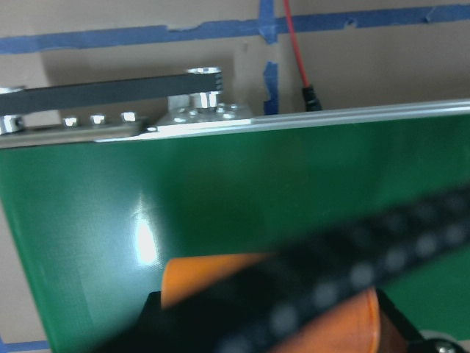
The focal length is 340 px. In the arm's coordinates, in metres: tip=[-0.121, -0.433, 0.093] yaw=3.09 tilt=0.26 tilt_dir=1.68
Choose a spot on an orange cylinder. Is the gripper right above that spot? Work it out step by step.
Orange cylinder: pixel (348, 329)
Going straight down, the gripper lands at: (263, 299)
Offset right in the picture ≈ 0.032 m
Offset up in the picture ≈ 0.004 m
Picture right, in the arm's axes = (cos(yaw), sin(yaw)) = (cos(3.09), sin(3.09)) = (-0.999, 0.052)
Picture up, in the arm's axes = (-sin(yaw), cos(yaw)) = (-0.052, -0.999)
Move = offset right × picture right + offset up × picture up = 0.032 × (-0.999, 0.052) + 0.004 × (-0.052, -0.999) = (-0.032, -0.002) m
Goal = tip + move = (-0.121, -0.433) + (-0.032, -0.002) = (-0.153, -0.435) m
Length of the move = √((-0.032)² + (-0.002)²) = 0.032 m
Lined up (within 0.02 m)? 0.032 ≥ 0.02, so no
